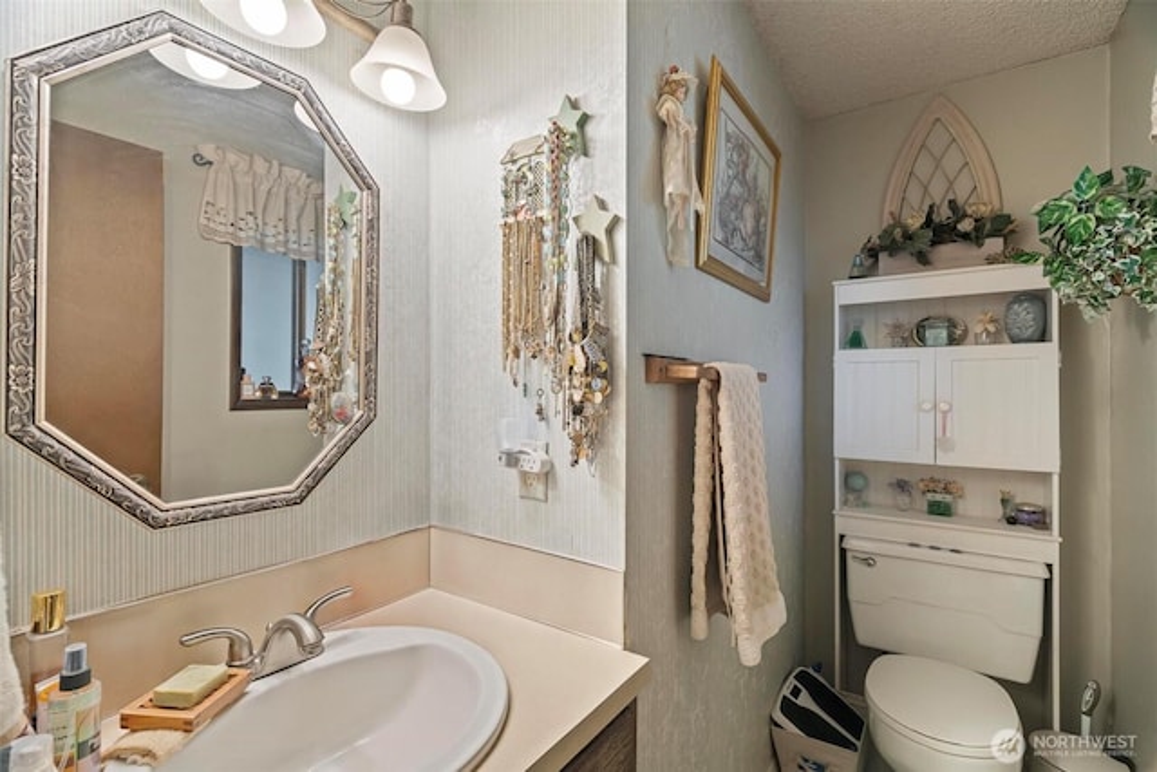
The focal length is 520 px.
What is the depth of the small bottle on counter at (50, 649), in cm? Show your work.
Edges: (33, 594), (38, 724)
Actual span ~ 16.4 cm
Span in the image = sqrt((38 - 33)**2 + (724 - 594)**2) = 130 px
Depth = focal length * actual span / span in the image = 520 * 16.4 / 130 = 65.6 cm
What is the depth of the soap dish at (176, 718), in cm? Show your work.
Edges: (119, 720), (252, 680)
Actual span ~ 18.4 cm
Span in the image = sqrt((252 - 119)**2 + (720 - 680)**2) = 139 px
Depth = focal length * actual span / span in the image = 520 * 18.4 / 139 = 68.8 cm
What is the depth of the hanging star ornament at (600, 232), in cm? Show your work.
Edges: (577, 214), (615, 261)
Actual span ~ 11.1 cm
Span in the image = sqrt((615 - 577)**2 + (261 - 214)**2) = 60 px
Depth = focal length * actual span / span in the image = 520 * 11.1 / 60 = 96.2 cm
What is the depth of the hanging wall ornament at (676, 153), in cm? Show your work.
Edges: (673, 64), (686, 264)
Actual span ~ 39.3 cm
Span in the image = sqrt((686 - 673)**2 + (264 - 64)**2) = 200 px
Depth = focal length * actual span / span in the image = 520 * 39.3 / 200 = 102.2 cm
